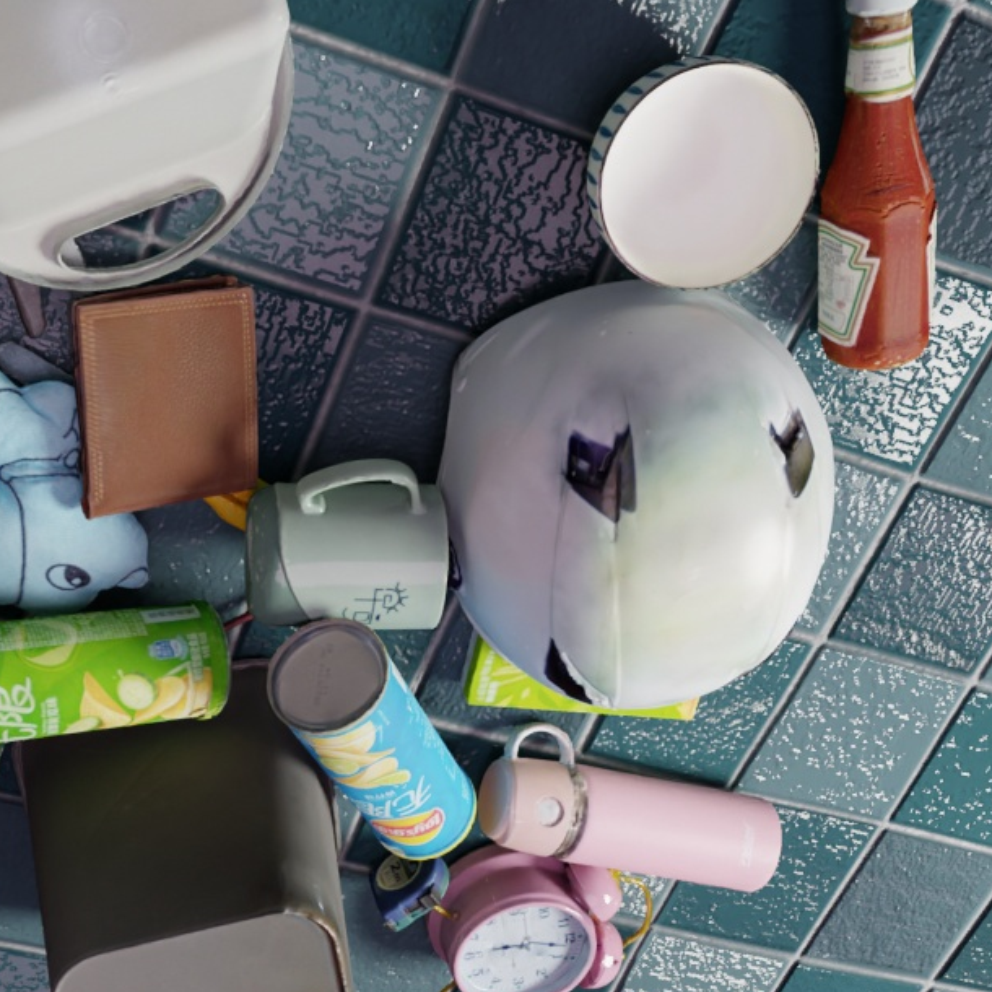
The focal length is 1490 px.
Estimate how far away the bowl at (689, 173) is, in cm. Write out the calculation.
Opposite edges: (586, 173), (819, 173)
Physical size across the line of sight: about 12.2 cm
Apparent size = 819 - 586 = 233 px
Depth = focal length * physical size / apparent size = 1490 * 12.2 / 233 = 78.0 cm
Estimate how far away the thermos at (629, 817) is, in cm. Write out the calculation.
Opposite edges: (483, 775), (782, 850)
Physical size across the line of sight: about 20.6 cm
Apparent size = sqrt((782 - 483)^2 + (850 - 775)^2) = 308 px
Depth = focal length * physical size / apparent size = 1490 * 20.6 / 308 = 99.7 cm
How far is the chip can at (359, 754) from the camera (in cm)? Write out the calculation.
Opposite edges: (298, 629), (441, 856)
Physical size across the line of sight: about 15.9 cm
Apparent size = sqrt((441 - 298)^2 + (856 - 629)^2) = 268 px
Depth = focal length * physical size / apparent size = 1490 * 15.9 / 268 = 88.4 cm
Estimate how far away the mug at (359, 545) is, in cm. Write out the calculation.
Opposite edges: (246, 545), (449, 545)
Physical size across the line of sight: about 11.3 cm
Apparent size = 449 - 246 = 203 px
Depth = focal length * physical size / apparent size = 1490 * 11.3 / 203 = 82.9 cm
